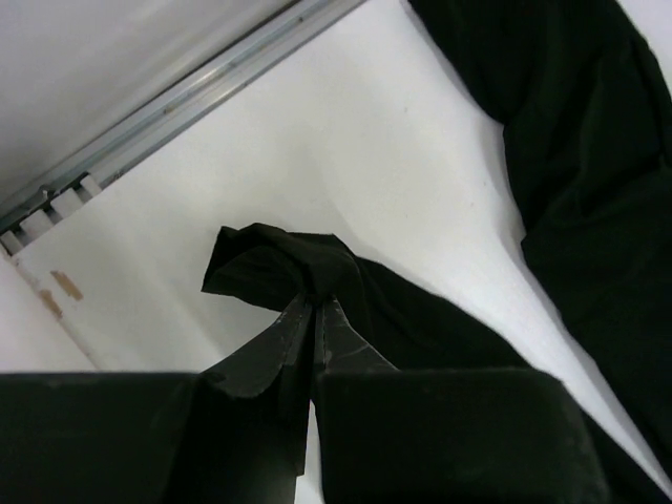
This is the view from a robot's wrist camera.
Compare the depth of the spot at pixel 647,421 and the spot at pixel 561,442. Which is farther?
spot at pixel 647,421
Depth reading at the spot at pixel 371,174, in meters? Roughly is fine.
0.36
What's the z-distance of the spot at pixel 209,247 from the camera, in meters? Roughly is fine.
0.34
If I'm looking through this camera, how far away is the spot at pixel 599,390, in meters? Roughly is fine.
0.36
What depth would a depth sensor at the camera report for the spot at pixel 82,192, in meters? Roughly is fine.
0.35
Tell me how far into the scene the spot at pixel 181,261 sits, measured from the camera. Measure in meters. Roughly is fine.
0.33
